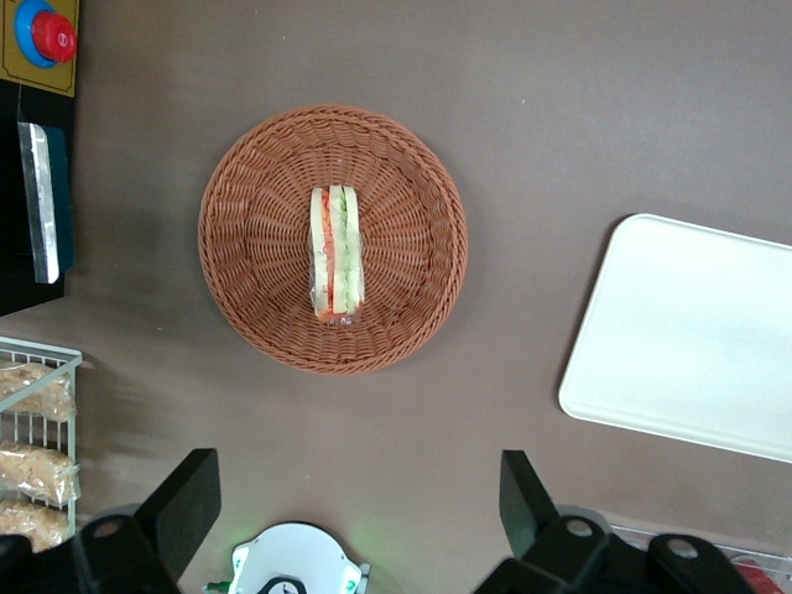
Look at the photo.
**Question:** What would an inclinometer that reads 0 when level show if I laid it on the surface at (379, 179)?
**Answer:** 4°

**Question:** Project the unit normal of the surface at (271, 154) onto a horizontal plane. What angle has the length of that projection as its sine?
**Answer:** 60°

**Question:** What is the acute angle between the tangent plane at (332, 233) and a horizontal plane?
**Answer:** 42°

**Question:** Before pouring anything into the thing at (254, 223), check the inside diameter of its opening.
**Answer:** 0.27 m

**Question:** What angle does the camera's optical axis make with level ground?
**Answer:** 74°

